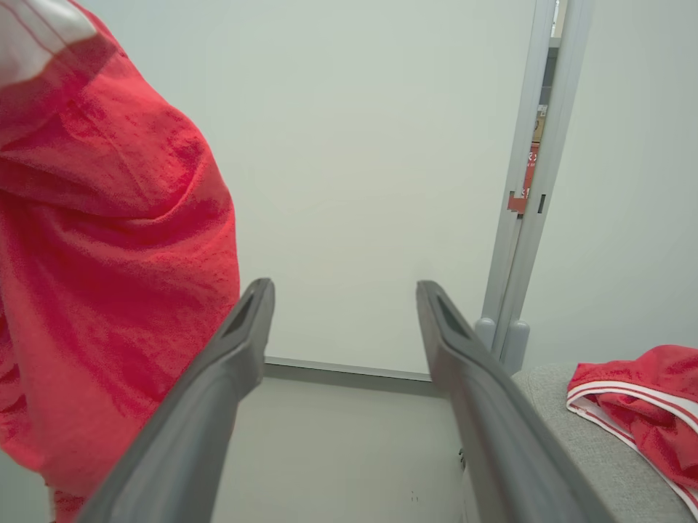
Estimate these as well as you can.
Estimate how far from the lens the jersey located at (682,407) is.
It's about 28.6 cm away.

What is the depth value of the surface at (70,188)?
About 13.3 cm.

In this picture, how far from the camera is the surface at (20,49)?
I'd say 10.2 cm.

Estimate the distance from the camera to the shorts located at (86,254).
Close to 14.4 cm.

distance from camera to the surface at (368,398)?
Estimated at 83.9 cm.

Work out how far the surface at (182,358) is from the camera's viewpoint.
Approximately 18.0 cm.

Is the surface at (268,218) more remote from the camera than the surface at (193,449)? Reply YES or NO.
YES.

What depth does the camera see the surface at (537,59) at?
About 58.7 cm from the camera.

